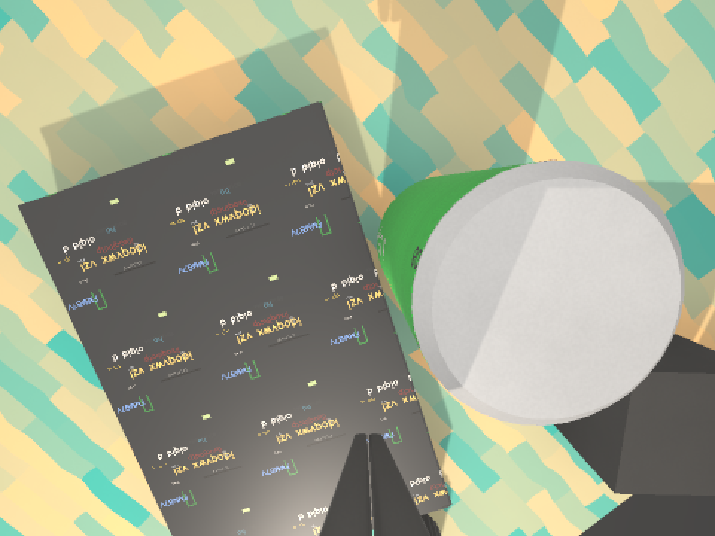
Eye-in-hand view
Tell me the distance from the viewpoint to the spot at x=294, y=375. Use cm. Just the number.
20.4

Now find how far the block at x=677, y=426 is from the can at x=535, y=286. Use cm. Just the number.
13.7

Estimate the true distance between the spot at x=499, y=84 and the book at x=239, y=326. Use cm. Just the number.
17.0

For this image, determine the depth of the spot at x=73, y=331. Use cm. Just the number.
22.3

